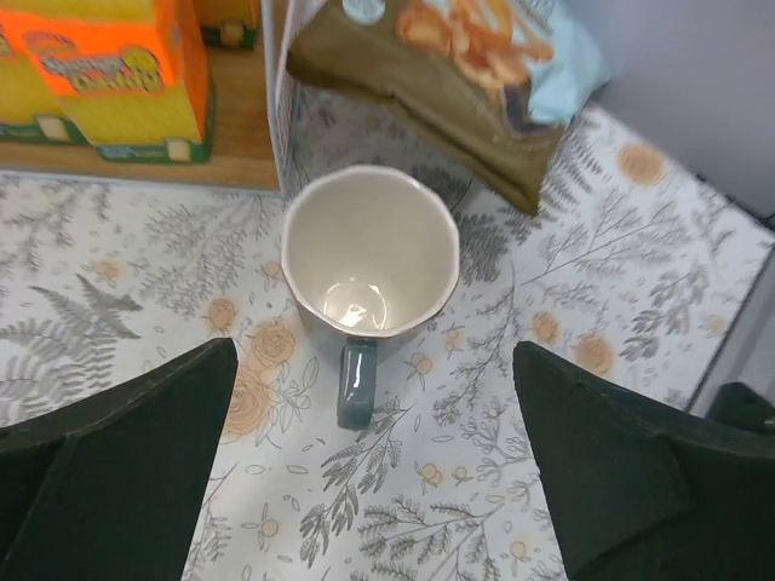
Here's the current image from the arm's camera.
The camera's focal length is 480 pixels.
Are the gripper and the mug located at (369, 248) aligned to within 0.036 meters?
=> No.
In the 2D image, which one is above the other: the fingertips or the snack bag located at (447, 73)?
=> The snack bag located at (447, 73).
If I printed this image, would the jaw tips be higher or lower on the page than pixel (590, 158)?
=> Lower.
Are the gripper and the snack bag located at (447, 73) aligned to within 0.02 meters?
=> No.
